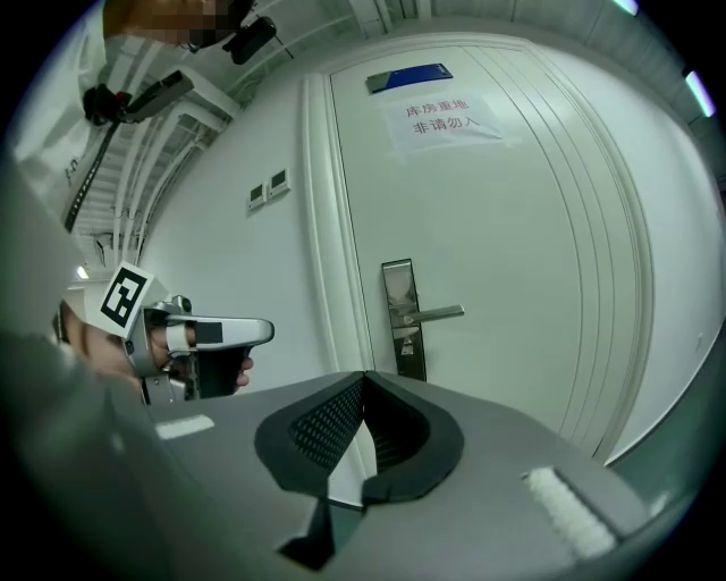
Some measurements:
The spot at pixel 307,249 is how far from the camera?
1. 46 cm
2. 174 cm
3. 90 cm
1.
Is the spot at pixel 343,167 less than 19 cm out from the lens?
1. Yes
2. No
2.
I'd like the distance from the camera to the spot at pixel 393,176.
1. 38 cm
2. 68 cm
1.
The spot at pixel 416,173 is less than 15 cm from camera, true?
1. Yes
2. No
2.
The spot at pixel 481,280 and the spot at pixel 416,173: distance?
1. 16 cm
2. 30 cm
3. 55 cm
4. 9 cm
2.
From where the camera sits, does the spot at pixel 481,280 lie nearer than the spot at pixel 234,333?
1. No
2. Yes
1.
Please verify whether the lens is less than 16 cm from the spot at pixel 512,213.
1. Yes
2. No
2.
